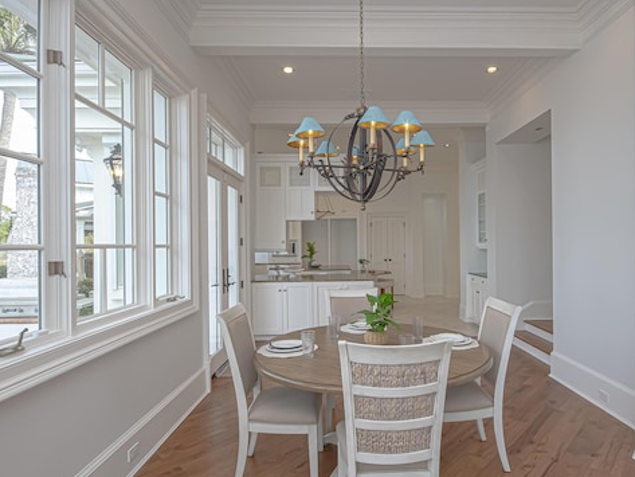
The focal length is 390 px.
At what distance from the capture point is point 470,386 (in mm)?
2279

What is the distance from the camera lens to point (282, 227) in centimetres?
591

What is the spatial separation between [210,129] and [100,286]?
2.26 metres

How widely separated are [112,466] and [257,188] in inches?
168

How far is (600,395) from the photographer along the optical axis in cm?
288

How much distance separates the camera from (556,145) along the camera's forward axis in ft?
11.7

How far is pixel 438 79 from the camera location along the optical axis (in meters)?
4.40

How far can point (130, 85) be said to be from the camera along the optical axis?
264 cm

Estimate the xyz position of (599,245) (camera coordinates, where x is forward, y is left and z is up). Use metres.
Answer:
(2.96, -2.30, -0.05)

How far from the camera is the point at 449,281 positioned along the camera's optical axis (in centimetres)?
933

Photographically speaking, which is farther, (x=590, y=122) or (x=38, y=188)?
(x=590, y=122)

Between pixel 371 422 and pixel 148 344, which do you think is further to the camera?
pixel 148 344

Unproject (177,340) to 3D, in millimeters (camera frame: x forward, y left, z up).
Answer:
(3016, 1039, -771)

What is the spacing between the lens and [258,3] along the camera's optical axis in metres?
3.14

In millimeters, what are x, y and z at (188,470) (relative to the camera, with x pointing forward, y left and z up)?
(2318, 743, -1358)

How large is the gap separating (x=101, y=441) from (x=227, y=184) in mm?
3030

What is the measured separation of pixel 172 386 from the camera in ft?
9.52

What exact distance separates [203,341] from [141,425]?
113 cm

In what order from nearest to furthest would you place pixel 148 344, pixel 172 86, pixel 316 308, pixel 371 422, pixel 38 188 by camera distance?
1. pixel 371 422
2. pixel 38 188
3. pixel 148 344
4. pixel 172 86
5. pixel 316 308

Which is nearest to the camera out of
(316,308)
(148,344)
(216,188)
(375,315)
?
(375,315)

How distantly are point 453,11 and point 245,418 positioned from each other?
331 centimetres

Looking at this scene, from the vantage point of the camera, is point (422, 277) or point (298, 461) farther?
point (422, 277)

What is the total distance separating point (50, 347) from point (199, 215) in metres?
1.82
